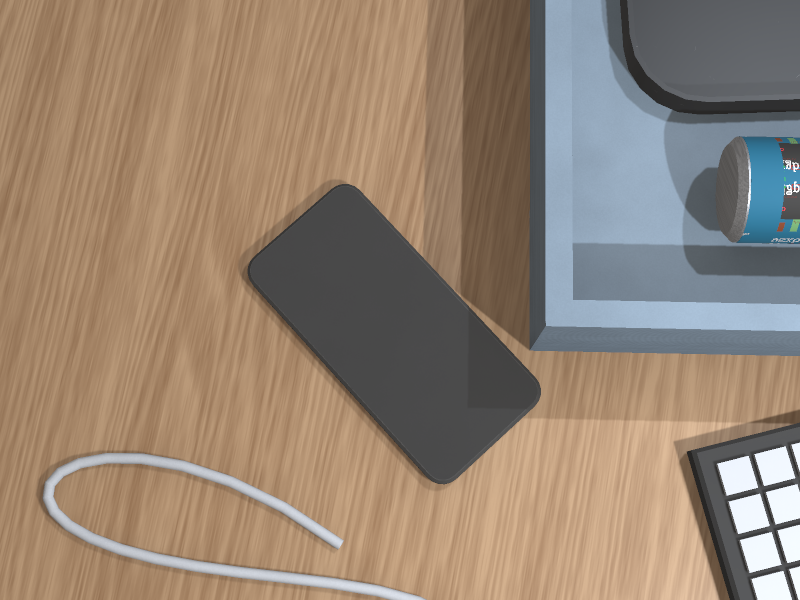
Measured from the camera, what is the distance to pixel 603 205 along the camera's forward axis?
25.56 inches

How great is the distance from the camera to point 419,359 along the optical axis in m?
0.629

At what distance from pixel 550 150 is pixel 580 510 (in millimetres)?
182

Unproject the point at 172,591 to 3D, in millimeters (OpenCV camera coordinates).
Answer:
(-113, 145, 616)

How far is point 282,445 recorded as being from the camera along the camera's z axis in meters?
0.629

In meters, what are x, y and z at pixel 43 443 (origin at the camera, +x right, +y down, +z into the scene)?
(-0.181, 0.073, 0.630)

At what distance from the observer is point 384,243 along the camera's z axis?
0.640 metres

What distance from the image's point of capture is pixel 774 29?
0.664m

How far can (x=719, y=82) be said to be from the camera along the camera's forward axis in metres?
0.658

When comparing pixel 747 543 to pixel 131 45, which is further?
pixel 131 45

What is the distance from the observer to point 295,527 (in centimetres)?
62.2

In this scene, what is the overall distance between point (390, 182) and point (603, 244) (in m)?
0.116

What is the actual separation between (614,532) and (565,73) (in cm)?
22.7

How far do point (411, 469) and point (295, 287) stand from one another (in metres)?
0.110

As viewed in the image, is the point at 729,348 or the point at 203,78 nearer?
the point at 729,348

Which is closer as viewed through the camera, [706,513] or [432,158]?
[706,513]

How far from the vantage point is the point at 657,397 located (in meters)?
0.633
